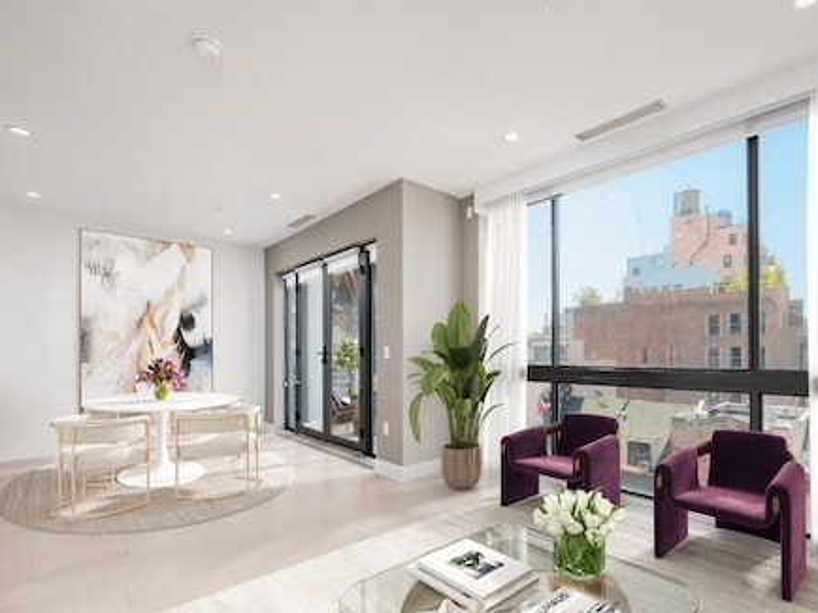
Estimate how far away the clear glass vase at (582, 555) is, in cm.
184.1
